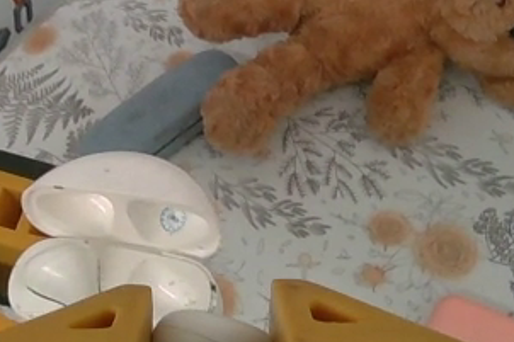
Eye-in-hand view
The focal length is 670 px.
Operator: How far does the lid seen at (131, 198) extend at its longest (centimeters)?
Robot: 4.3 centimeters
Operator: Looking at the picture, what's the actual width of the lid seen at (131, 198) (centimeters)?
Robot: 2.1 centimeters
